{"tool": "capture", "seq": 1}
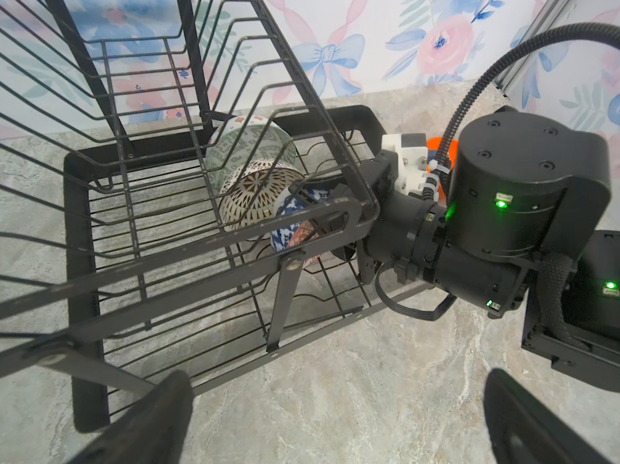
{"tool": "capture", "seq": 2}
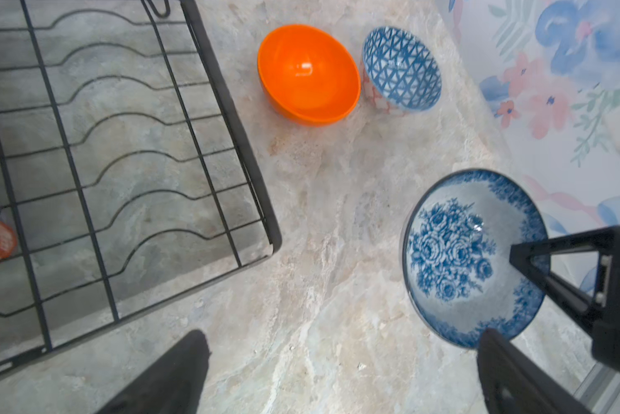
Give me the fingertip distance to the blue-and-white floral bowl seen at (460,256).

approx. 18.1 centimeters

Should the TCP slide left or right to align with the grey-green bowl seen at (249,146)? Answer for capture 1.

left

